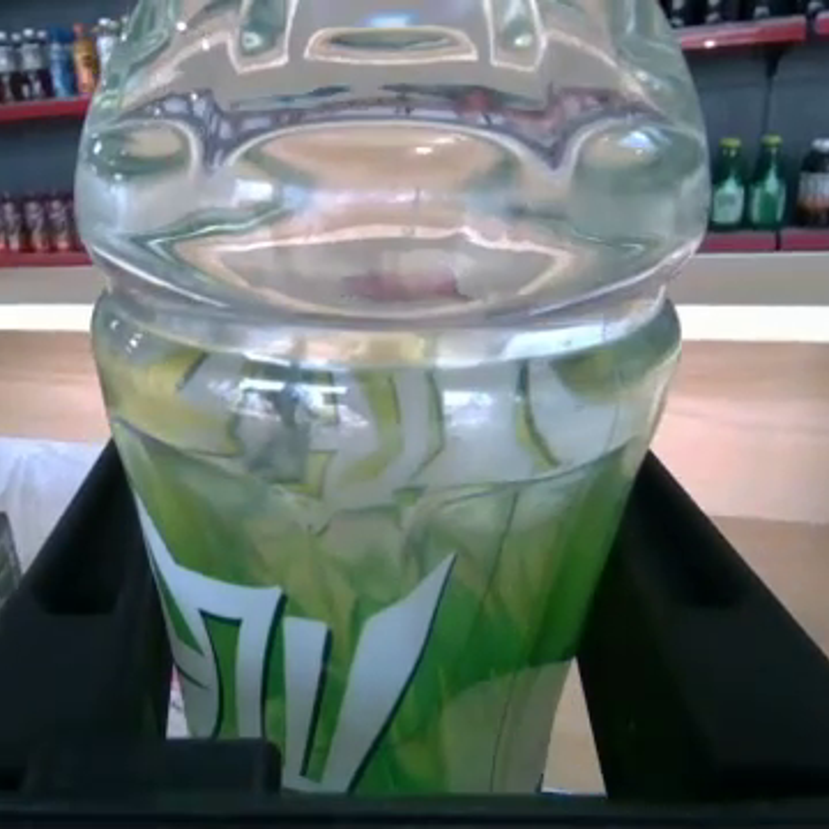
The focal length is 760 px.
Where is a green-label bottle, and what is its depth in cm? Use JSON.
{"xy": [765, 192], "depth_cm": 159.7}
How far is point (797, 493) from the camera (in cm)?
47.4
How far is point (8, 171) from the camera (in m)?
2.118
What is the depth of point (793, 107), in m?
1.637
